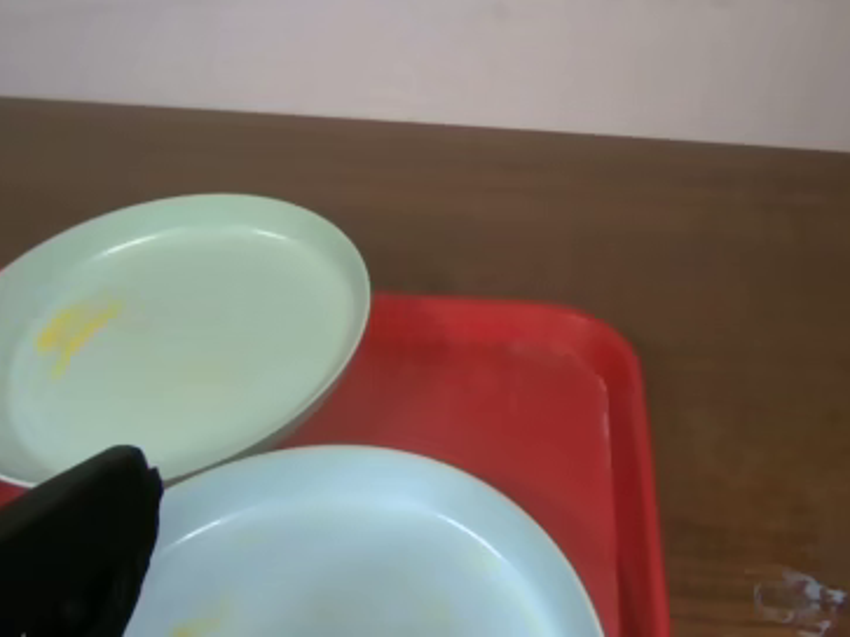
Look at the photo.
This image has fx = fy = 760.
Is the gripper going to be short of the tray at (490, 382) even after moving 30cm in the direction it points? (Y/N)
N
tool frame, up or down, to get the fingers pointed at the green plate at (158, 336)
You'd move down.
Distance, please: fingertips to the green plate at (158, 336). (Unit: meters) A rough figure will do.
It measures 0.32m.
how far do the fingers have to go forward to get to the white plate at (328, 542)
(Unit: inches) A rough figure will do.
5in forward.
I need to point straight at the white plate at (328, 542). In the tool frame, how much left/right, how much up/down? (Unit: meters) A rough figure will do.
You'd move 0.07m to the left and 0.15m down.
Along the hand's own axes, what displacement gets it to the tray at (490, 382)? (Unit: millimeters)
You'd move 12mm to the left, 147mm down and 216mm forward.
